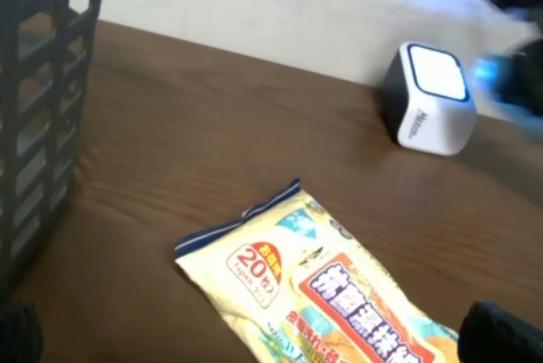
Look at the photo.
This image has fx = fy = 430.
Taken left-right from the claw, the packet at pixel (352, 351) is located 61 mm to the right.
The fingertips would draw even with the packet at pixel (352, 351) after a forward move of 106 mm.
